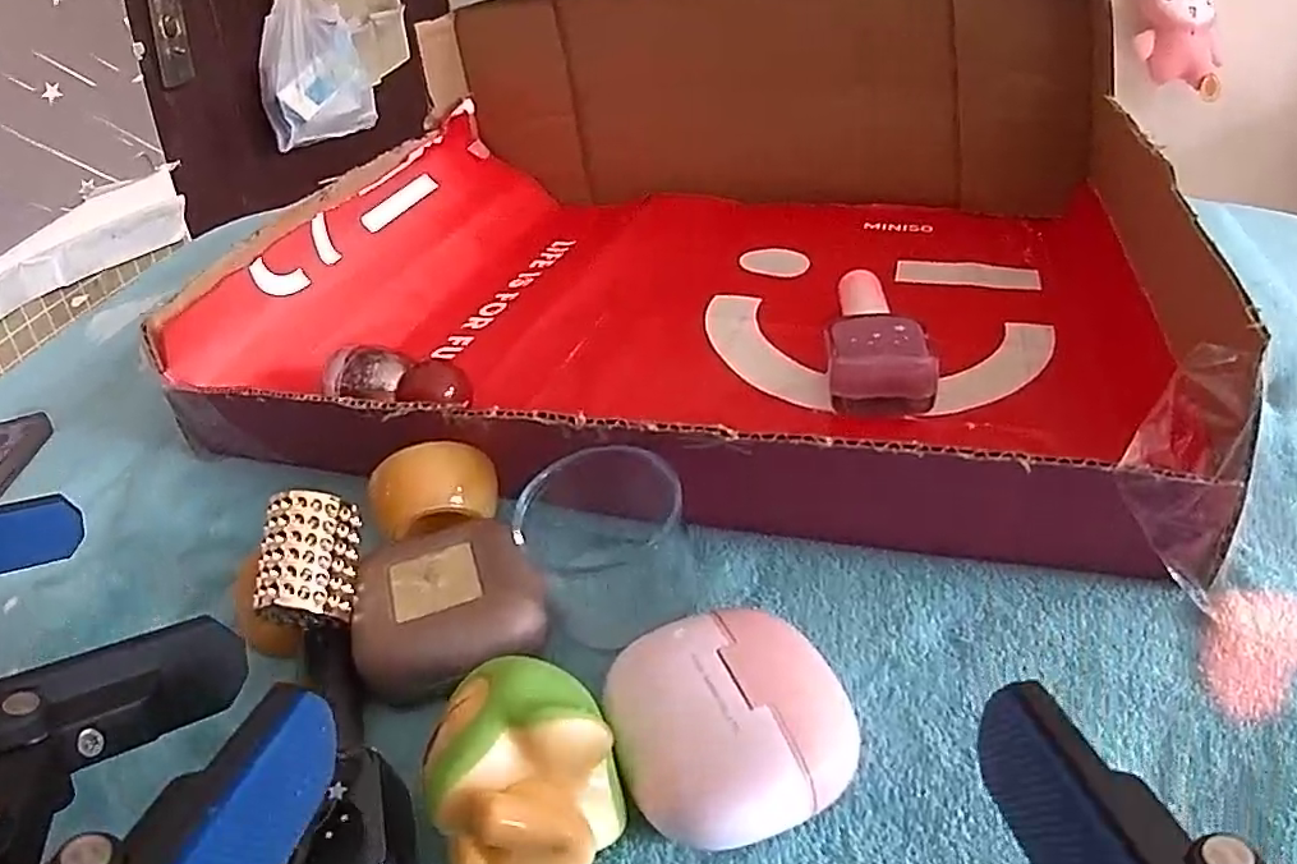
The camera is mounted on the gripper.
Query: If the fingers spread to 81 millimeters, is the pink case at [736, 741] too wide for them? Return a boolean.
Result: False
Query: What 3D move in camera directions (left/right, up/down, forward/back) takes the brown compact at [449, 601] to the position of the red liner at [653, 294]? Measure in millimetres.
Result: Right by 48 millimeters; up by 105 millimeters; forward by 150 millimeters.
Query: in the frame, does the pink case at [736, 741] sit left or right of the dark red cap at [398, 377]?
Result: Right.
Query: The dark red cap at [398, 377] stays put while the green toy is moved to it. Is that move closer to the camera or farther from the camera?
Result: Farther.
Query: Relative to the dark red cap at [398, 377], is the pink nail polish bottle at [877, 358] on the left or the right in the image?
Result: Right.
